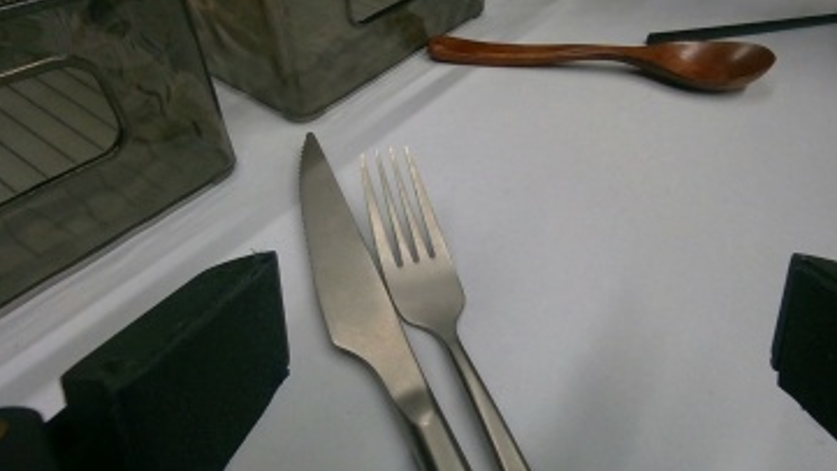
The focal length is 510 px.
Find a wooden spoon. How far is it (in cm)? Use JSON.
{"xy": [703, 66], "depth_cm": 26.1}
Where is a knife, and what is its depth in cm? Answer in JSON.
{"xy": [353, 298], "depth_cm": 16.1}
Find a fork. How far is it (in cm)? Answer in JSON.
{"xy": [413, 256], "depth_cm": 18.1}
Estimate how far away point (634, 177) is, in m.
0.219
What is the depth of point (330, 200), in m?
0.185
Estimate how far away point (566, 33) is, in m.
0.296
